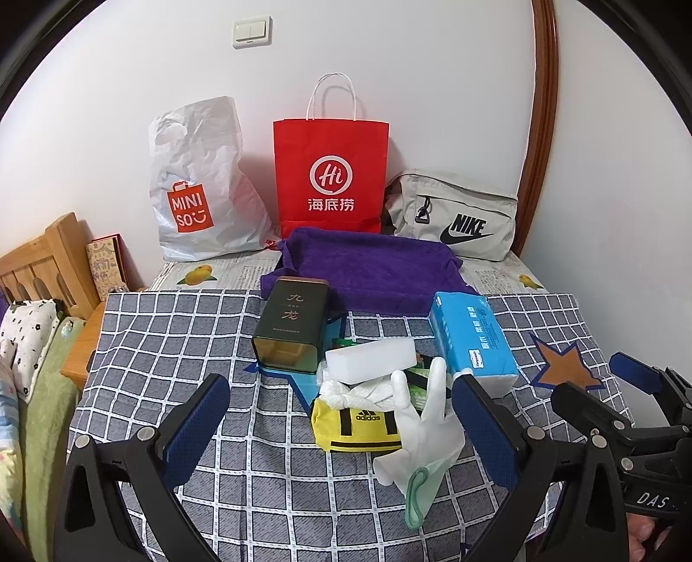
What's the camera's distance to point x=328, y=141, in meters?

0.450 m

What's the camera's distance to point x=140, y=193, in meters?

0.547 m

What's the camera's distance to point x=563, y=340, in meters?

0.380 m

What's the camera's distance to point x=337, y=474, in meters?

0.229 m

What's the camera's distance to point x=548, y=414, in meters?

0.255 m

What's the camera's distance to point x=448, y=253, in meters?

0.527 m

